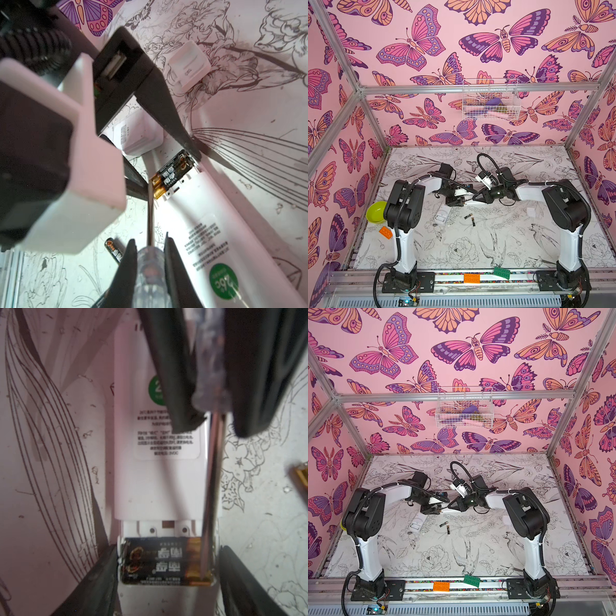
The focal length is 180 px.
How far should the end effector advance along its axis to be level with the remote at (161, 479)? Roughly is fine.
The remaining forward travel before the fingers are even with the remote at (161, 479) is 8 mm.
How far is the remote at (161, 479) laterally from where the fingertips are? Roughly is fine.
With respect to the gripper tips, the lateral displacement of the remote at (161, 479) is 3 mm to the left.
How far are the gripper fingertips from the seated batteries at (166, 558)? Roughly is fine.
The distance from the fingertips to the seated batteries at (166, 558) is 12 mm.
